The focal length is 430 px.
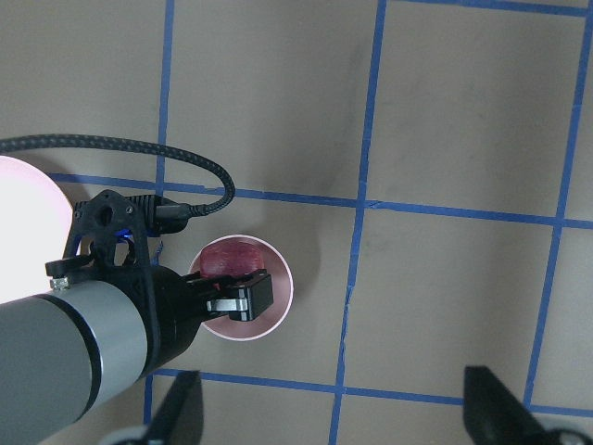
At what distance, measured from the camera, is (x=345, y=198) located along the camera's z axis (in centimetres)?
51.5

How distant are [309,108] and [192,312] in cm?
29.3

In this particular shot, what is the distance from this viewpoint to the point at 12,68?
0.504 m

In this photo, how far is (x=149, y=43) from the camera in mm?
497

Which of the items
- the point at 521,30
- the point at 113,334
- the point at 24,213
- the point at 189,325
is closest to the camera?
the point at 113,334

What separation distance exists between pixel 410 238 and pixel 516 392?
0.793 feet

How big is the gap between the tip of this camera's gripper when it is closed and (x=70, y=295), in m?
0.160

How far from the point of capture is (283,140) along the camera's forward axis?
507mm

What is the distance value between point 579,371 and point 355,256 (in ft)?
1.042

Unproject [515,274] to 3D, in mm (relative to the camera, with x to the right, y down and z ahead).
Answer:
(264, 62, 521)

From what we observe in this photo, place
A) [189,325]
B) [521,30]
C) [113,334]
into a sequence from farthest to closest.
[521,30] > [189,325] > [113,334]

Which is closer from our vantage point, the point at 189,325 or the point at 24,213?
the point at 189,325

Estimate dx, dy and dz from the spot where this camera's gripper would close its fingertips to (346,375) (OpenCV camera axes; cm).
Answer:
(4.9, 13.3, 38.4)

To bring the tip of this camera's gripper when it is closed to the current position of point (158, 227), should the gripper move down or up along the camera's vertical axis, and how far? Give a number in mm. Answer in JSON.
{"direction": "up", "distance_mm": 55}

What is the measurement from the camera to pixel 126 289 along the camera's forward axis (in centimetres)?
27.2

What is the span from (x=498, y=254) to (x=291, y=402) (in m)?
0.318

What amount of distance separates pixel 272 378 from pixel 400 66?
41.0cm

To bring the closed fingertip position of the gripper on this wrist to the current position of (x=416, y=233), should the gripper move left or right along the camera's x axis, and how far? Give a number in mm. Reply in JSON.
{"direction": "right", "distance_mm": 131}

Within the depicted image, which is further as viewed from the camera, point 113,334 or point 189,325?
point 189,325

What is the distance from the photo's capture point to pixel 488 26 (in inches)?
19.04

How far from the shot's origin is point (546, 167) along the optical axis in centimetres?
50.3

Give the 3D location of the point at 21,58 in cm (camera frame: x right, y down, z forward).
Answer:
(-32.4, -19.4, 50.3)

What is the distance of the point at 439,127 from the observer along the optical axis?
0.500m

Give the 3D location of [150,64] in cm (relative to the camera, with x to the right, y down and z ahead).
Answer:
(-17.1, -18.6, 50.0)

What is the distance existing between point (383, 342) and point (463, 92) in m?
0.314

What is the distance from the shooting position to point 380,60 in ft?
1.614
